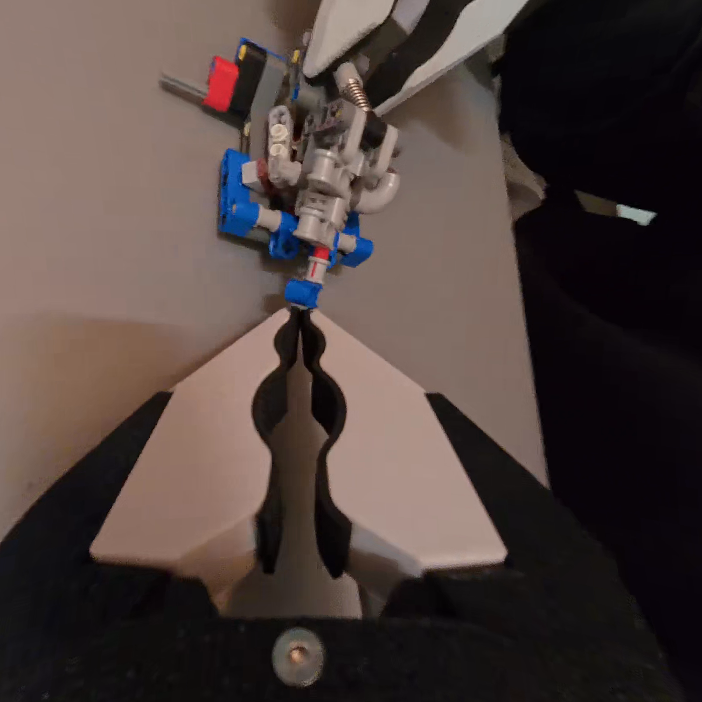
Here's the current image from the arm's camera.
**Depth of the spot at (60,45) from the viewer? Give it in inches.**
4.9 in or so.

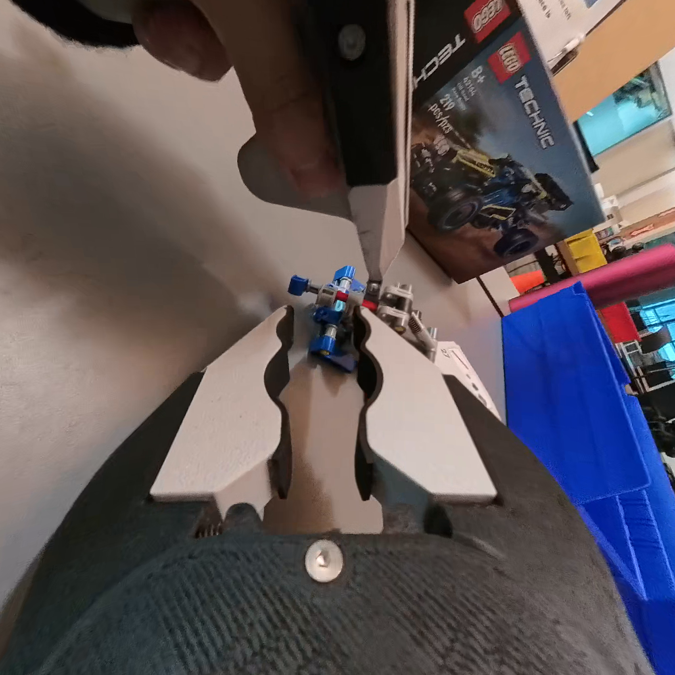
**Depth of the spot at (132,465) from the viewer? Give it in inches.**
2.6 in or so.

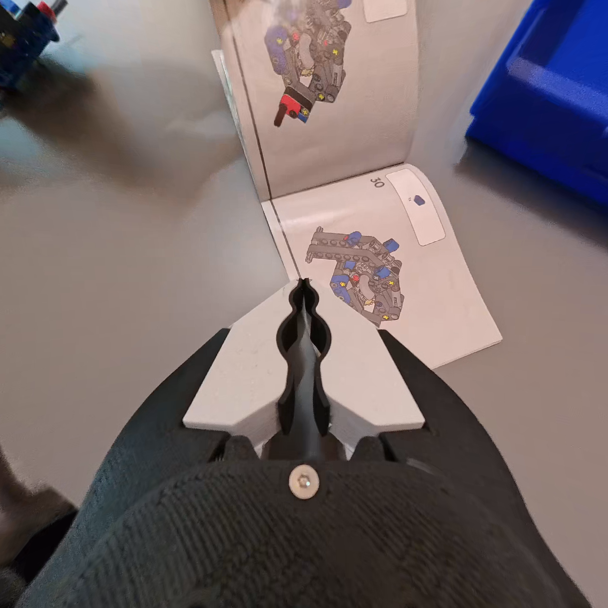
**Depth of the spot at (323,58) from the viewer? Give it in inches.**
5.4 in or so.

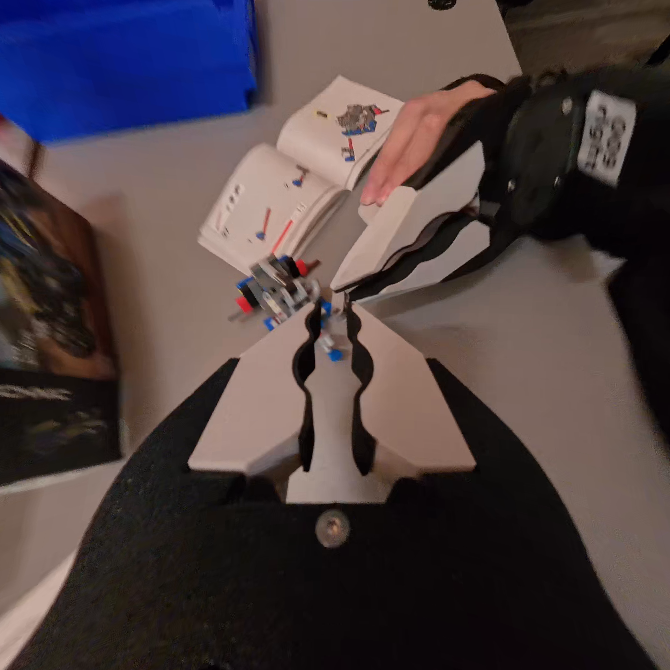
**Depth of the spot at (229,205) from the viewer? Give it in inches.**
11.5 in or so.

